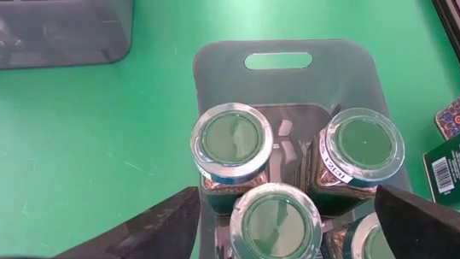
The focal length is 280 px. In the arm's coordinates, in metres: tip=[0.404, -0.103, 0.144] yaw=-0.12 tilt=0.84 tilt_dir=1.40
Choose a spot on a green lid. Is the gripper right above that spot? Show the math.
Green lid: at (231, 136)
Spot straight below the gripper: (275, 219)
Offset right in the image ≈ -0.023 m
Offset up in the image ≈ 0.044 m
Image right, in the arm's axes = (cos(yaw), sin(yaw)) = (cos(-0.12), sin(-0.12)) = (0.993, -0.120)
Image up, in the arm's axes = (-sin(yaw), cos(yaw)) = (0.120, 0.993)
Move = offset right × image right + offset up × image up = -0.023 × (0.993, -0.120) + 0.044 × (0.120, 0.993) = (-0.018, 0.046) m
New position = tip + move = (0.404, -0.103) + (-0.018, 0.046) = (0.386, -0.057) m
Length of the move = √((-0.018)² + 0.046²) = 0.049 m
Lined up (within 0.02 m)? 0.049 ≥ 0.02, so no
